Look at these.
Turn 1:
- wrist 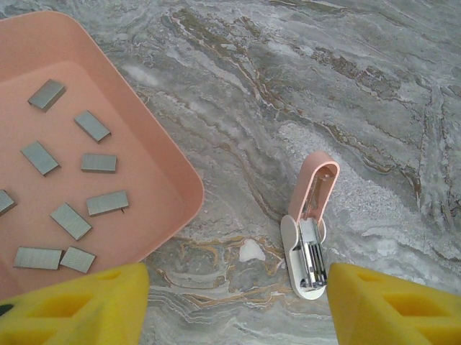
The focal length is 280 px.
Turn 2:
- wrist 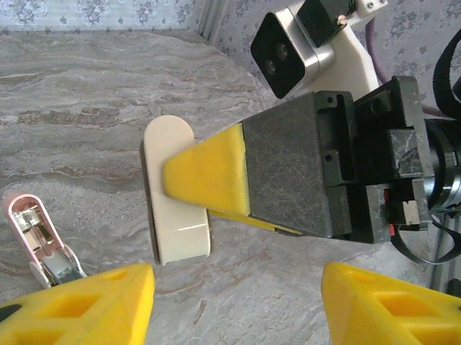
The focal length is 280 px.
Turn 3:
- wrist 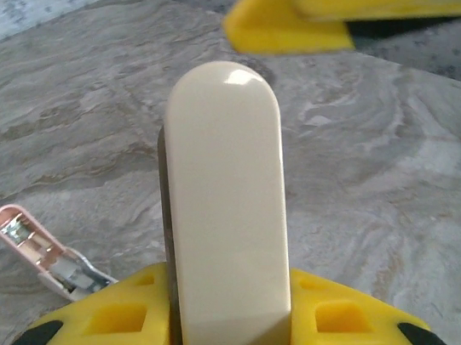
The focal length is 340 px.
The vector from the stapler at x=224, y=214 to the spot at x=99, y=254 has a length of twenty-five centimetres.
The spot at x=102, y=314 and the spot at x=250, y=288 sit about three centimetres from each other.
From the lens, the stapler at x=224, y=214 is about six centimetres away.
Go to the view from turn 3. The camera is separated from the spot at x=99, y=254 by twenty-eight centimetres.
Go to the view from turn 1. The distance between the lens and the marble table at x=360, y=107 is thirty-one centimetres.
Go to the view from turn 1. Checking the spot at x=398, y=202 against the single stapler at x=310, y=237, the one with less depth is the single stapler at x=310, y=237.
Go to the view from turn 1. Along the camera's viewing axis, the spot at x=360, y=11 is thirty-seven centimetres out.
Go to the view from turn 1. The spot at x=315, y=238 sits twenty-two centimetres from the camera.
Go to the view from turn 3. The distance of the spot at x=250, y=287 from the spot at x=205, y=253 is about one centimetre.
